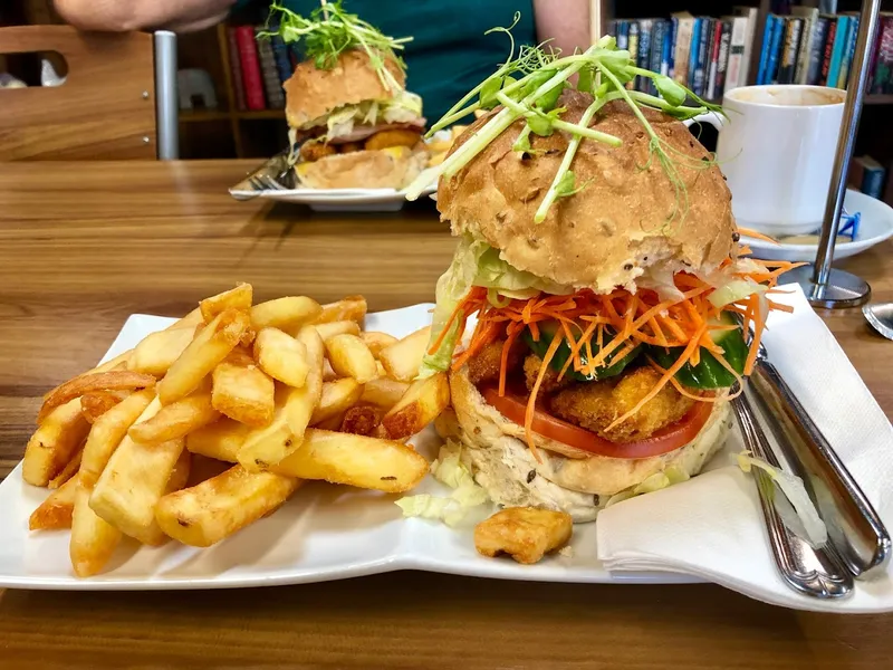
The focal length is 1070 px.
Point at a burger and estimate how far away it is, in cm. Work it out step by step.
Position in the image: (588, 295)
Endpoints: (588, 50), (592, 519)
Size in pixels = √((592 - 588)² + (519 - 50)²) = 469 px
Physical size ≈ 16.5 cm
Depth = focal length · physical size / size in pixels = 1070 · 16.5 / 469 = 37.6 cm
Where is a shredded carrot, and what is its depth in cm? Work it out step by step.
Position in the image: (621, 326)
Endpoints: (430, 350), (788, 309)
Size in pixels = √((788 - 430)² + (350 - 309)²) = 360 px
Physical size ≈ 12.6 cm
Depth = focal length · physical size / size in pixels = 1070 · 12.6 / 360 = 37.5 cm
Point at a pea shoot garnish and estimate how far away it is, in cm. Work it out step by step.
Position in the image: (544, 113)
Endpoints: (432, 126), (718, 106)
Size in pixels = √((718 - 432)² + (126 - 106)²) = 287 px
Physical size ≈ 9.9 cm
Depth = focal length · physical size / size in pixels = 1070 · 9.9 / 287 = 36.9 cm
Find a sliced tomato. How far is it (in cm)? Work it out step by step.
Position in the image: (596, 442)
Endpoints: (485, 398), (697, 436)
Size in pixels = √((697 - 485)² + (436 - 398)²) = 215 px
Physical size ≈ 7.7 cm
Depth = focal length · physical size / size in pixels = 1070 · 7.7 / 215 = 38.3 cm
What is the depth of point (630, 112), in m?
0.372
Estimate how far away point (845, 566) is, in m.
0.333
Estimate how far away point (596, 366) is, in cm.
37.4
